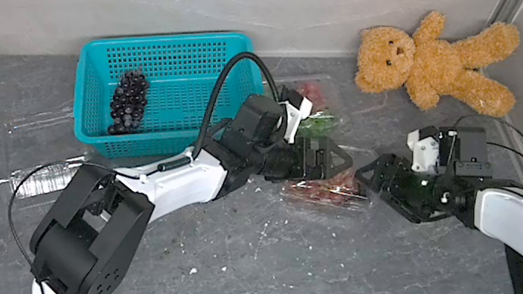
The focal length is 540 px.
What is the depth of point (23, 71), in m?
1.22
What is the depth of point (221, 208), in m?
0.99
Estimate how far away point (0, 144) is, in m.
1.06
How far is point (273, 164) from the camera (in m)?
0.83
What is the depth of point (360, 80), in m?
1.16
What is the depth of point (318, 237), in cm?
96.0
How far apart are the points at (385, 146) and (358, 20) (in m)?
0.29
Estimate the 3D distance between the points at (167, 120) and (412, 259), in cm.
52.4
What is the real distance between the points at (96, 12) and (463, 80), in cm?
77.3
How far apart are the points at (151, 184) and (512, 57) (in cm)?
86.2
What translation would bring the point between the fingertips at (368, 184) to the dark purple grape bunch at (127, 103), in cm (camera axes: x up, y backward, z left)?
14.2, -16.0, 44.2
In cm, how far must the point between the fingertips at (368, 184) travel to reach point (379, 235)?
9.7
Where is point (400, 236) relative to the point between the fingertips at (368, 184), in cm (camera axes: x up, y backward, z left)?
-9.4, -1.3, -6.1
